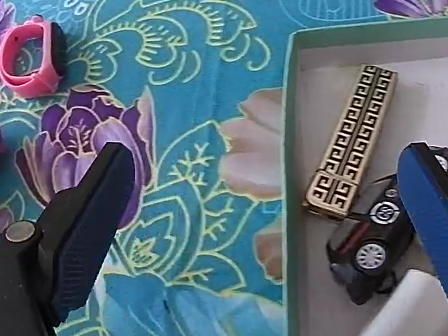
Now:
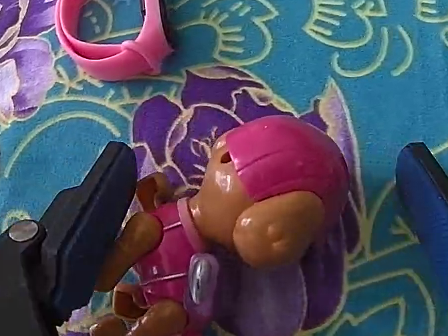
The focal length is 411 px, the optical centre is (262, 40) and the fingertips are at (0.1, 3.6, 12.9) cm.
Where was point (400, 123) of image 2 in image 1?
[181, 111]
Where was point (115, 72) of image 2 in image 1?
[29, 93]
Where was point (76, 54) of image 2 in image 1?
[10, 84]
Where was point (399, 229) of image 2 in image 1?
[173, 172]
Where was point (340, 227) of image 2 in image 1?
[141, 171]
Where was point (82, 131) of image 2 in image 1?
[15, 128]
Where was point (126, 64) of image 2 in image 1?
[34, 87]
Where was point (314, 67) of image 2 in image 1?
[138, 81]
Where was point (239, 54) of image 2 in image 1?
[98, 76]
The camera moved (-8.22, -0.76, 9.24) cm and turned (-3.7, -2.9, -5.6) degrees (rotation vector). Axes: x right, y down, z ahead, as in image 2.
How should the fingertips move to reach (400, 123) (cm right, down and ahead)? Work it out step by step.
Same point in image 1: (181, 111)
Lens distortion: small
Corrected for the turn = (181, 111) rotated by (3.7, 2.9, 5.6) degrees = (198, 76)
Disparity in x = 198 − 400 = -202 px
Pixels from centre = 198 − 262 = -64 px
Depth = (focal length × move right − pixels from centre × move ahead) / disparity = (411 × (-8.22) − (-64) × 9.24) / (-202) = (-3378.42 − (-591.36)) / (-202) = -2787.06 / (-202) = 13.8 cm
Right of the camera ≈ 4.9 cm
Down from the camera ≈ 3.0 cm
From the fingertips = (right, down, depth) − fingertips = (4.9, 3.0, 13.8) − (0.1, 3.6, 12.9) = (4.8, -0.6, 0.9) cm
Would closing now pinch that exact spot? maybe
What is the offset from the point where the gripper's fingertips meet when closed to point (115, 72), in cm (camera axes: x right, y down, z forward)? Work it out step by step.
Same point in image 1: (29, 93)
Lens distortion: too large to triangulate
Depth by eye ≈ 14.1 cm
Right of the camera ≈ -5.3 cm
Down from the camera ≈ 1.2 cm
From the fingertips = (right, down, depth) − fingertips = (-5.3, 1.2, 14.1) − (0.1, 3.6, 12.9) = (-5.4, -2.4, 1.2) cm
Would closing now pinch that exact spot? no
